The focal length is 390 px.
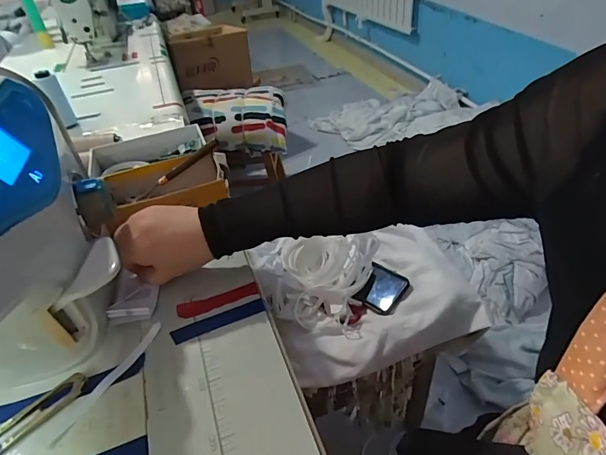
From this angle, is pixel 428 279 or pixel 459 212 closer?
pixel 459 212

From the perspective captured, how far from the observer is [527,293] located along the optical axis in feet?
4.009

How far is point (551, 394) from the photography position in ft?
0.773

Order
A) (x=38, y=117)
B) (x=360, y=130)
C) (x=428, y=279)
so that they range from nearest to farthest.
1. (x=38, y=117)
2. (x=428, y=279)
3. (x=360, y=130)

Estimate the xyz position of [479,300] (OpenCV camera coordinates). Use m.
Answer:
(0.284, 0.118, 0.631)

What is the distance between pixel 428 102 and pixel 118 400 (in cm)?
245.7

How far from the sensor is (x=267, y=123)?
5.011 feet

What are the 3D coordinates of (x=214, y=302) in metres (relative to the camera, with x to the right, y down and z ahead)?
(-0.089, 0.076, 0.397)

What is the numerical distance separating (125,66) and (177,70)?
0.623 metres

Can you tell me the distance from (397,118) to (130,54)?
1.490m

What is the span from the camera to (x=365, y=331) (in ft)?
2.071

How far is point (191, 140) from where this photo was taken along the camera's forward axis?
0.611 meters

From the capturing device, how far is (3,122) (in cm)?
28.1

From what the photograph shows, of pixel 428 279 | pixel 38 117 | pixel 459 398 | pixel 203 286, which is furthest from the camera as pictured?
pixel 459 398

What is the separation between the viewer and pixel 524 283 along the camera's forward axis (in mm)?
1233

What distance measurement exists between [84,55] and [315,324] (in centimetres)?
108.5

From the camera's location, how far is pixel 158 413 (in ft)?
1.033

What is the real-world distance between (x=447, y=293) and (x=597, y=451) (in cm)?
43.3

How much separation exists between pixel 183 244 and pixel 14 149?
15.0 centimetres

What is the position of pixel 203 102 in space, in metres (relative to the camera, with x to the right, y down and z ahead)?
(-0.397, -0.499, 1.564)

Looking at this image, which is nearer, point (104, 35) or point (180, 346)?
point (180, 346)

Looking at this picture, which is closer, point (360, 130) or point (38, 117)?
point (38, 117)

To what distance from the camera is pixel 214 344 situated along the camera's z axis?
35.8 cm
